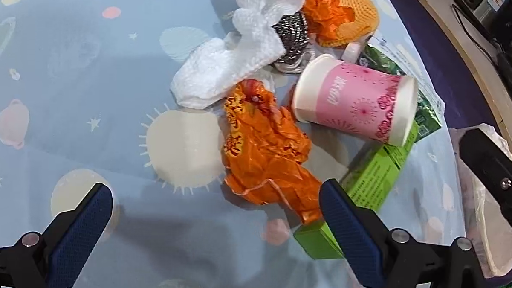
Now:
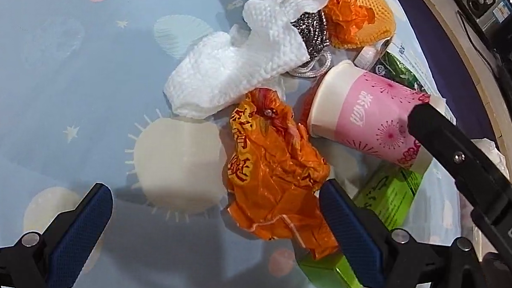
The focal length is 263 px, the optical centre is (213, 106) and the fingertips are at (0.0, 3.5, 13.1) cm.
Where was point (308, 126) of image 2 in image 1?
[293, 110]
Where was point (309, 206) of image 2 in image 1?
[292, 172]
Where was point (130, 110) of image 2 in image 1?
[141, 104]
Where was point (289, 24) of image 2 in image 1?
[269, 25]
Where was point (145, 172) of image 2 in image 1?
[155, 154]
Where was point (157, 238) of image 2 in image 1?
[165, 208]
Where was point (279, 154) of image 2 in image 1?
[263, 129]
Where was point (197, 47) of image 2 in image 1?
[196, 51]
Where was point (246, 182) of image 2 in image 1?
[239, 155]
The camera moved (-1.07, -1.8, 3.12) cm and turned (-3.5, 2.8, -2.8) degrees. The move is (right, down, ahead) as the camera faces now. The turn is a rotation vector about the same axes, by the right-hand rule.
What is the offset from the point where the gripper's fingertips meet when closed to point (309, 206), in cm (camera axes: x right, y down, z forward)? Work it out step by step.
In image 1: (292, 172)
Lens distortion: too large to triangulate
Estimated depth ≈ 11.6 cm
Right of the camera ≈ 4.7 cm
Down from the camera ≈ 4.9 cm
From the fingertips = (right, down, depth) - fingertips = (4.7, 4.9, 11.6) - (0.0, 3.5, 13.1) = (4.7, 1.4, -1.5) cm
Between the fingers? maybe
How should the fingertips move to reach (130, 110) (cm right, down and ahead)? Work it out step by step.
In image 1: (141, 104)
Lens distortion: small
Corrected for the turn = (141, 104) rotated by (3.5, -2.8, 2.8) degrees = (127, 84)
Disparity in y = 84 - 110 = -26 px
Pixels from centre = 84 - 106 = -22 px
Depth = (focal length · move down - pixels from centre · move ahead) / disparity = (263 · (-1.8) - (-22) · 3.12) / (-26) = (-473.4 - (-68.64)) / (-26) = -404.76 / (-26) = 15.6 cm
Right of the camera ≈ -5.1 cm
Down from the camera ≈ 0.2 cm
From the fingertips = (right, down, depth) - fingertips = (-5.1, 0.2, 15.6) - (0.0, 3.5, 13.1) = (-5.1, -3.3, 2.5) cm
Between the fingers? no
